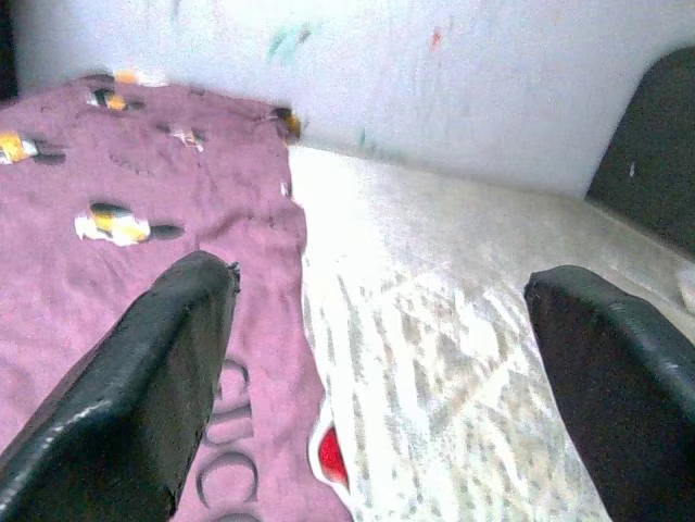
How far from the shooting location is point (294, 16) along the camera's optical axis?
1.229 metres

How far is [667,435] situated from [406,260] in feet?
2.296

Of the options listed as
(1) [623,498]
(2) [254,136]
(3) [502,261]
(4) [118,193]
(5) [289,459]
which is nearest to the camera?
(1) [623,498]

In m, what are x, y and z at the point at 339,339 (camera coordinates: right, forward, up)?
(-0.009, 0.514, -0.097)

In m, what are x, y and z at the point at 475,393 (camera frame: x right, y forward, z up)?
(0.140, 0.483, -0.149)

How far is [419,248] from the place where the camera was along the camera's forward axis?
2.696ft

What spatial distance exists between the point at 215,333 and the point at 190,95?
129.1 cm

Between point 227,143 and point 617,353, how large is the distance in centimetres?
108.0

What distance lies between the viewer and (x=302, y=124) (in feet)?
4.436

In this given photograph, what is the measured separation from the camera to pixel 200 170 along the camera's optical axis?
85.5 cm

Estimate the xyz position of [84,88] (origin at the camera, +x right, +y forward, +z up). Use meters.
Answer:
(-0.652, 1.092, 0.416)

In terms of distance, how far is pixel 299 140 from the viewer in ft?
4.474

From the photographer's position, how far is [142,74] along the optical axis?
123.2 centimetres

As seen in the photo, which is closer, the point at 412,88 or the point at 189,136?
the point at 189,136

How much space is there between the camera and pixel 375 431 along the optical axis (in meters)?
0.403

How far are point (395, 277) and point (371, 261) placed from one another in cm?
5.5

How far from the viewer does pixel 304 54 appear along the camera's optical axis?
1273mm

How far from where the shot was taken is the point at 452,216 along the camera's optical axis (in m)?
1.050

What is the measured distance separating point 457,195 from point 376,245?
563 millimetres

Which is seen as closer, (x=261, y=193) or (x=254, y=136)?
(x=261, y=193)

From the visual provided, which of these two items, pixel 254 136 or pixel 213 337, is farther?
pixel 254 136

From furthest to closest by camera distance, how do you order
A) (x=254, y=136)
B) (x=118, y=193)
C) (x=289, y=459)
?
(x=254, y=136) → (x=118, y=193) → (x=289, y=459)

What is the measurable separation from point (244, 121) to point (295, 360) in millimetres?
964
